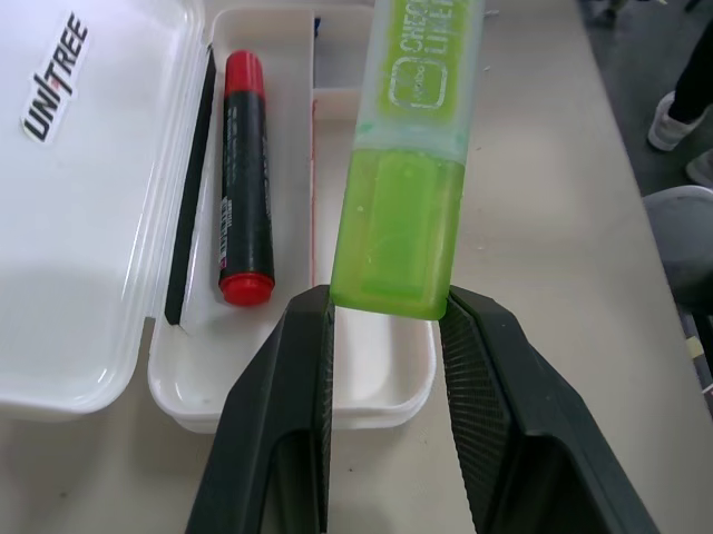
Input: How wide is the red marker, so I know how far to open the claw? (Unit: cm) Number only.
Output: 1.7
